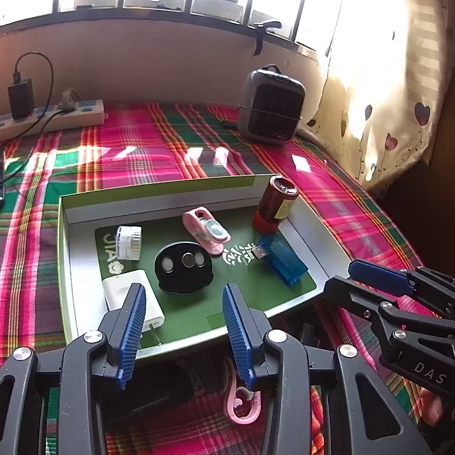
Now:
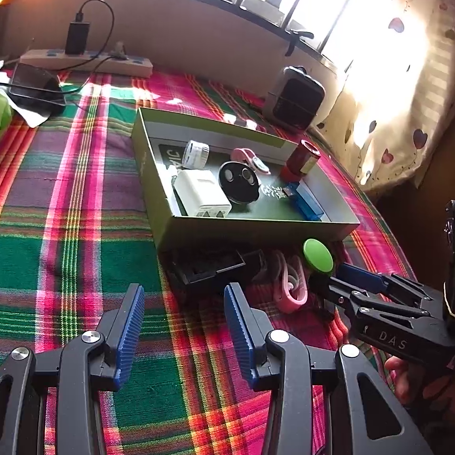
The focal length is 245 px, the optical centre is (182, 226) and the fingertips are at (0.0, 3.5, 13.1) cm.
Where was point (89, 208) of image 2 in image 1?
[24, 333]
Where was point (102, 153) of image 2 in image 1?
[36, 259]
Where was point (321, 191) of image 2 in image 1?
[308, 230]
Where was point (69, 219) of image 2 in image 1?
[9, 347]
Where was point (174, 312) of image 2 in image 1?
[107, 435]
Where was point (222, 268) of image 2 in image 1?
[139, 407]
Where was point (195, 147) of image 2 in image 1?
[123, 237]
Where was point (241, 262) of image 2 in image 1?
[164, 396]
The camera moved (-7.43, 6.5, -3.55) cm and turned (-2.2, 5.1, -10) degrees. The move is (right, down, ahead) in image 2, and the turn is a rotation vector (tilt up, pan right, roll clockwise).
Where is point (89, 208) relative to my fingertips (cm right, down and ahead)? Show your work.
Same point in image 1: (24, 333)
Lens distortion: too large to triangulate
Estimated depth ≈ 16.8 cm
Right of the camera ≈ -6.7 cm
Down from the camera ≈ -1.4 cm
Offset = (right, down, depth) - fingertips = (-6.7, -1.4, 16.8) - (0.0, 3.5, 13.1) = (-6.7, -4.9, 3.7) cm
Is that point where the fingertips would close? no
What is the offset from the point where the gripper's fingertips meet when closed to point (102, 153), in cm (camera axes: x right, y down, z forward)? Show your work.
Same point in image 1: (36, 259)
Lens distortion: too large to triangulate
Estimated depth ≈ 21.3 cm
Right of the camera ≈ -7.5 cm
Down from the camera ≈ -6.8 cm
Offset = (right, down, depth) - fingertips = (-7.5, -6.8, 21.3) - (0.0, 3.5, 13.1) = (-7.5, -10.3, 8.2) cm
Is that point where the fingertips would close? no
